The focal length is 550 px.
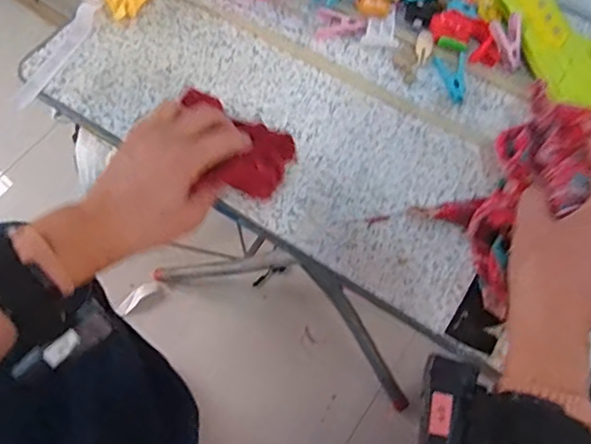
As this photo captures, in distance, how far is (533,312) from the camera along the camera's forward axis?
0.354 metres

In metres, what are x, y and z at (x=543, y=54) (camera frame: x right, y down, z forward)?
(0.244, -0.165, 0.533)

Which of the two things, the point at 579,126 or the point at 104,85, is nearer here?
the point at 579,126

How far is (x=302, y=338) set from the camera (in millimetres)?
883

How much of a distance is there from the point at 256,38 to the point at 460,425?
1.364 ft

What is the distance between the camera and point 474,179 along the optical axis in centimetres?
50.2

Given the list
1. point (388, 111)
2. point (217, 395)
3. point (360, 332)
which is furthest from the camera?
point (217, 395)

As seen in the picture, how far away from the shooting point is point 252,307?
2.985ft

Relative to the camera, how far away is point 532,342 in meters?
0.347

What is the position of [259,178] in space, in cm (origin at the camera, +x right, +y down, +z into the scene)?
(-3.0, -3.7, 46.2)

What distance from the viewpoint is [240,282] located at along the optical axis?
920mm

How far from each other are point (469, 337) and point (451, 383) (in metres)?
0.101

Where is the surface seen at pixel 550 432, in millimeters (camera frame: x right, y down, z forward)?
(142, 117, 311)

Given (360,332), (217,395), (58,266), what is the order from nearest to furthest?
(58,266), (360,332), (217,395)

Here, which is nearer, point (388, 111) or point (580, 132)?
point (580, 132)

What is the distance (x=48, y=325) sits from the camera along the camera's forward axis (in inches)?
15.53

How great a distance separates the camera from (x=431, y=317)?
449mm

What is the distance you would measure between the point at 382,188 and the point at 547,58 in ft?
0.693

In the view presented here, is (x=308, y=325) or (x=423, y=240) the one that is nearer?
(x=423, y=240)

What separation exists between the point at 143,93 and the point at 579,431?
0.454m

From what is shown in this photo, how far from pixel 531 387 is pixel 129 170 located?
0.312 metres

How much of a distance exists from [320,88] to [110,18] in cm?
23.1

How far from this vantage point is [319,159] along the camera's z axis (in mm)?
513
